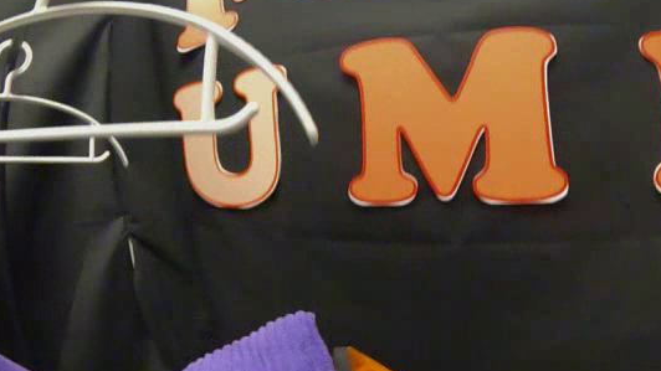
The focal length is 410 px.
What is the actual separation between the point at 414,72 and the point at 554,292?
0.51 m

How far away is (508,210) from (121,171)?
3.332 ft

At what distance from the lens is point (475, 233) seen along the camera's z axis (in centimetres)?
65.7

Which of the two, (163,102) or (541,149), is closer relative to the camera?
(541,149)

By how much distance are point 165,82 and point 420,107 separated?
67.1 centimetres

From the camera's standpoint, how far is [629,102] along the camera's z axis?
0.52 metres

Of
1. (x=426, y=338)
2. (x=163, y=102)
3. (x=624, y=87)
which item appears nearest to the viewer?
(x=624, y=87)

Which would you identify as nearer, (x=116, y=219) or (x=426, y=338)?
(x=426, y=338)

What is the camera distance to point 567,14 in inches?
21.31

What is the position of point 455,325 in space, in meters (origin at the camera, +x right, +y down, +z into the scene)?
(0.235, 0.298, 0.678)

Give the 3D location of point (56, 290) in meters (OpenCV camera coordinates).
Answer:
(-0.743, 0.331, 0.861)

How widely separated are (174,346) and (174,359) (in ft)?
0.18

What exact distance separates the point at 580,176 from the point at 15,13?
141.3cm

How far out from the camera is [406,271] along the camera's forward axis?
71.4 cm

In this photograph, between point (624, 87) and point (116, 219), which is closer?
point (624, 87)

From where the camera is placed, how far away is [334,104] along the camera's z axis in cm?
74.2

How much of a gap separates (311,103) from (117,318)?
0.89 metres

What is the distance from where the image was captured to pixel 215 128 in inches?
8.61

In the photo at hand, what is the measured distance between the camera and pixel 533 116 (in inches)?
23.28

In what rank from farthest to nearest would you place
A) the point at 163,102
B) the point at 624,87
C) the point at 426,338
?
the point at 163,102, the point at 426,338, the point at 624,87

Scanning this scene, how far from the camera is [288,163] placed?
2.643 feet

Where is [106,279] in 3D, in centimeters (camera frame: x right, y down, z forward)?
(-64.1, 31.1, 98.3)

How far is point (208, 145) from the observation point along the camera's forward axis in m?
0.91
